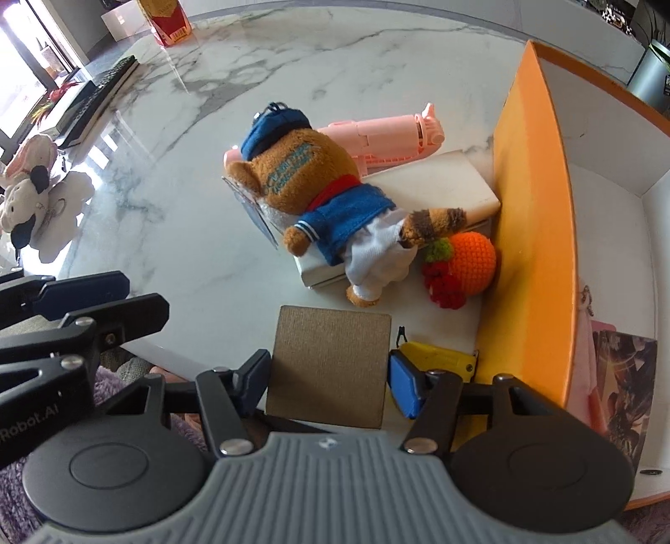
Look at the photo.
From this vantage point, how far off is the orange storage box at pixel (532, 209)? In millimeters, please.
147mm, roughly.
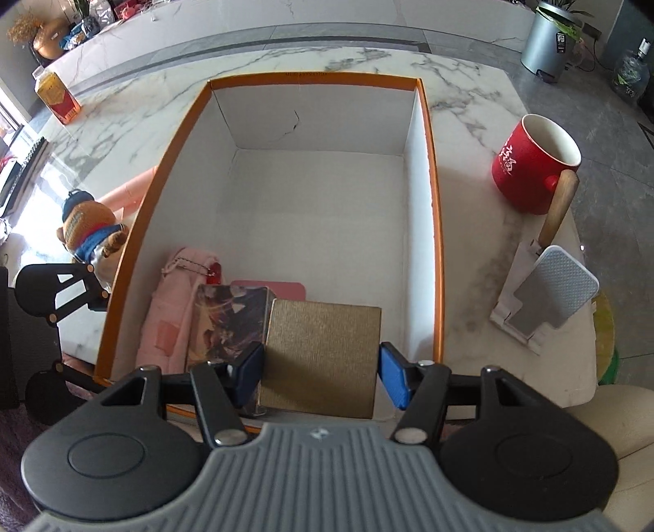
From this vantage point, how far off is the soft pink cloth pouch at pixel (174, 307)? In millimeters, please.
207mm, roughly.
